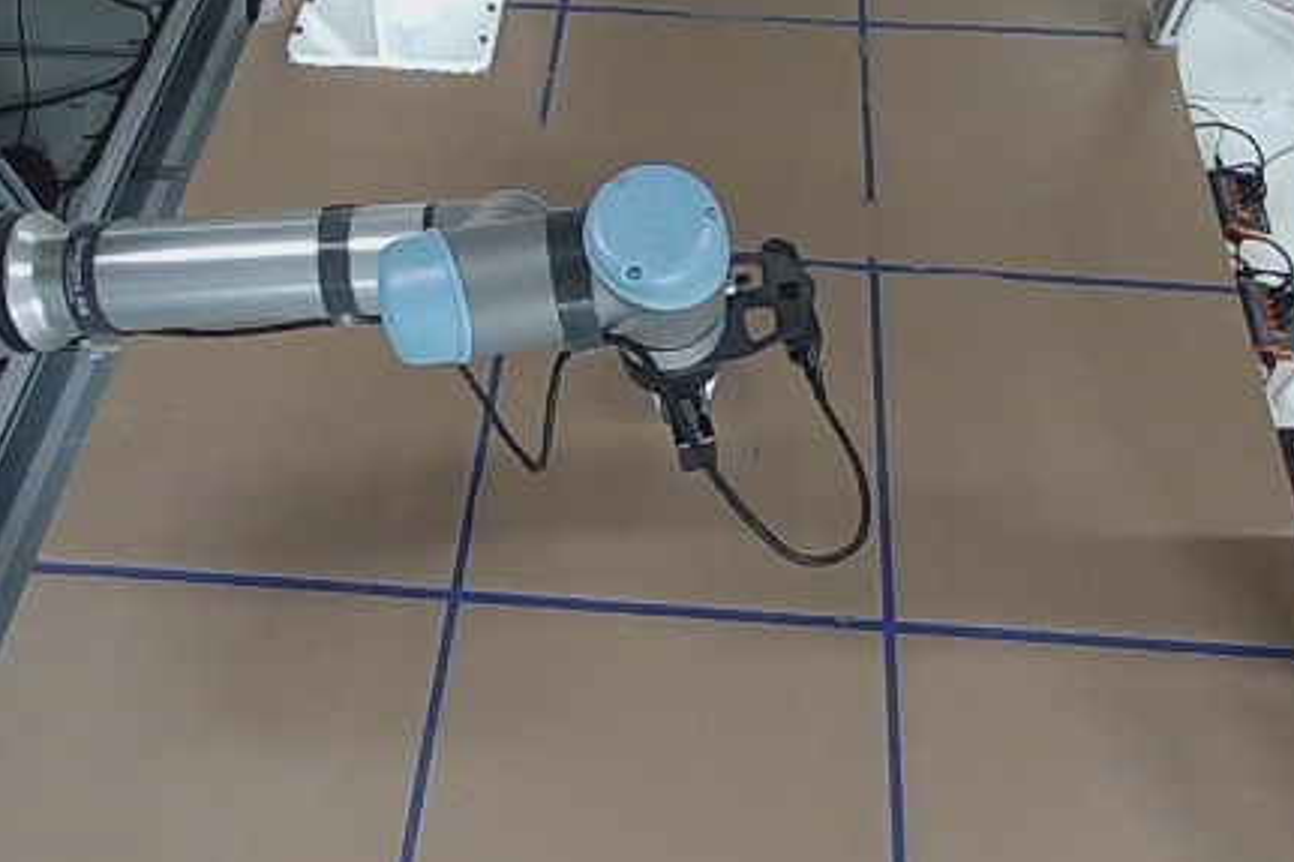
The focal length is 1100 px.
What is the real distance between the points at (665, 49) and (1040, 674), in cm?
86.7
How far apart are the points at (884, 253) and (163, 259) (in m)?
0.785
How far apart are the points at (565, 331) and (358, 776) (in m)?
0.545
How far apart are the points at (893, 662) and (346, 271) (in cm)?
60.0
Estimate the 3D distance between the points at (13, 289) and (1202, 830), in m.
0.992
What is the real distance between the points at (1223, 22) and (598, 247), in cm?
139.8
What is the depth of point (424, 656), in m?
0.991
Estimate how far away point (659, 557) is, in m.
1.045
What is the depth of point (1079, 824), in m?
0.912
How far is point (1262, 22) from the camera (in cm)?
162.7
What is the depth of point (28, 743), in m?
0.951
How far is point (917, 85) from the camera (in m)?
1.402
